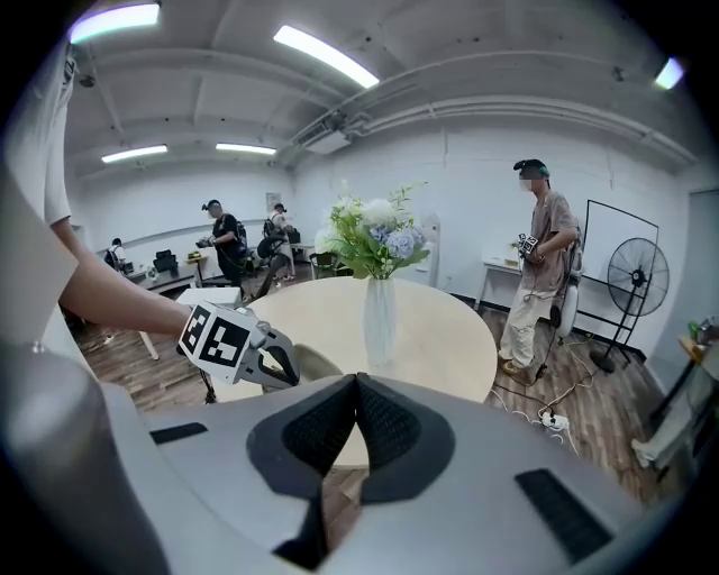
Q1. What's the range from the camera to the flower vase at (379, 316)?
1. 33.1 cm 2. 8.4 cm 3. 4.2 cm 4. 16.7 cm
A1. 1

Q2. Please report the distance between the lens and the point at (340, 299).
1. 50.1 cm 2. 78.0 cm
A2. 2

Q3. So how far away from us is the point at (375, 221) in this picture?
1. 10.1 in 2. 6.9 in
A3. 1

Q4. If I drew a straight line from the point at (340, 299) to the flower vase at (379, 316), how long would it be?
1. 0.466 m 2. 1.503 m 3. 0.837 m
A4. 1

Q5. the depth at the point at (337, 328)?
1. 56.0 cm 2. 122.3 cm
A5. 1

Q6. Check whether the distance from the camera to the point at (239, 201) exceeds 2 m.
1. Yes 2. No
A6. 1

